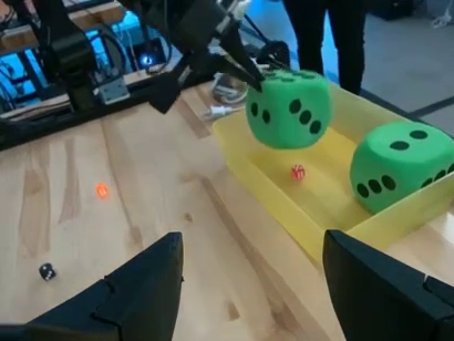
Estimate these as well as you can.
Suppose the tiny black cube at <48, 274> gets nudged to the left in the picture; would it end up more centred?
(A) yes (B) no
B
Which direction, left or right as seen in the image, should the tiny black cube at <48, 274> be nudged to get it closer to the green die at <404, 157>?
(A) left (B) right
B
